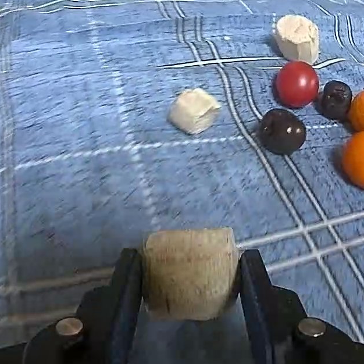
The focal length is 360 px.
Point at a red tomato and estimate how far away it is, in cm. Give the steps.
Location: (296, 83)
Edges: (280, 69), (313, 102)
Size in pixels = sqrt((313 - 280)^2 + (102 - 69)^2) = 47 px
True size ≈ 3.1 cm
Depth = focal length * true size / size in pixels = 360 * 3.1 / 47 = 23.7 cm
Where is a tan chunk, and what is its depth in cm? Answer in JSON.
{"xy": [189, 273], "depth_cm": 10.4}
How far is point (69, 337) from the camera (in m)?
0.070
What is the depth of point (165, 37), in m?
0.268
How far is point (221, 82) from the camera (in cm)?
23.4
